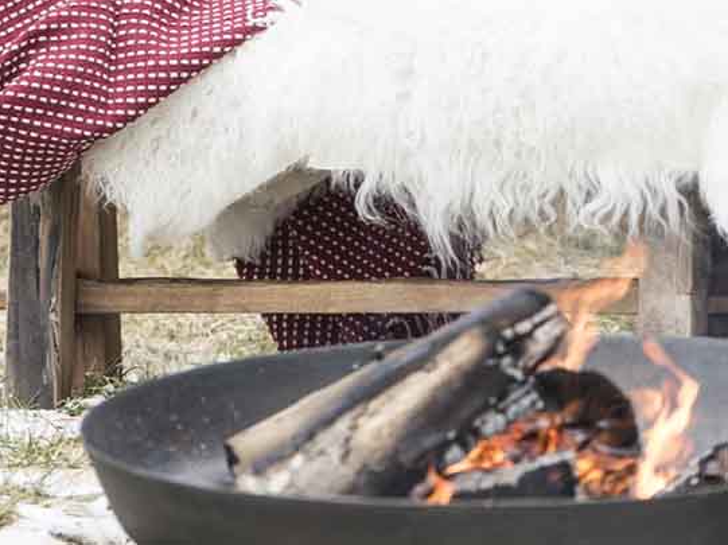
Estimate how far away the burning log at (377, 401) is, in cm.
335.6
